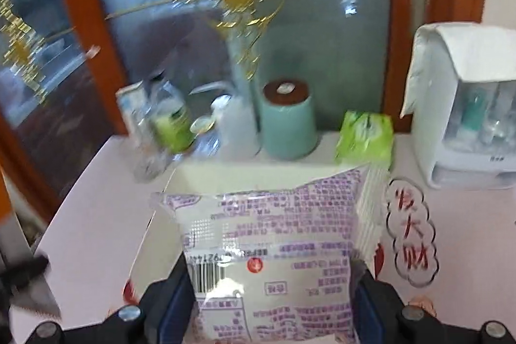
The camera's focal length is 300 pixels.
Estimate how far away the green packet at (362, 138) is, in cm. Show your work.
True span ≈ 10.2 cm
Edges: (339, 136), (393, 142)
Span in pixels = √((393 − 339)² + (142 − 136)²) = 54 px
Distance = focal length × true span / span in pixels = 300 × 10.2 / 54 = 56.7 cm
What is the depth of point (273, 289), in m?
0.09
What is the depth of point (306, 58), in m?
0.57
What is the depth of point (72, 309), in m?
0.40
